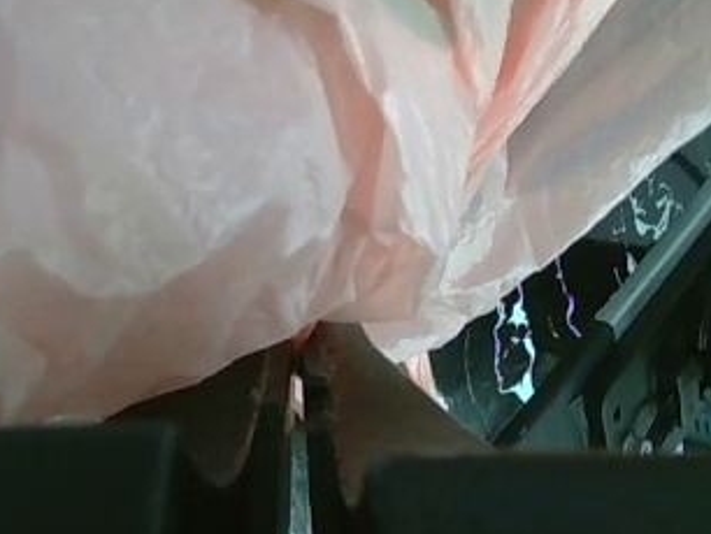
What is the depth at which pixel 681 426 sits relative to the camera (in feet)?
1.358

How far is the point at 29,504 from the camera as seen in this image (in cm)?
3.7

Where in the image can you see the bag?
(147,10)

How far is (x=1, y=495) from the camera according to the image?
1.49 inches

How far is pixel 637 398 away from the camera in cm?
38.1

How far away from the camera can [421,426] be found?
8.8 cm

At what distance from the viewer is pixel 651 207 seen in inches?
15.46

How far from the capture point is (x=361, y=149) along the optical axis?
0.130m

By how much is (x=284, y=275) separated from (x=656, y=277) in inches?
11.90

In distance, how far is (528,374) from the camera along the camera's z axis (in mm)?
333

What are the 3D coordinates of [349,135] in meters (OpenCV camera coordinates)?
(-0.001, -0.019, 0.129)

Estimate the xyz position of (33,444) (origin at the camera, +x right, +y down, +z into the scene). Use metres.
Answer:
(-0.014, 0.008, 0.039)
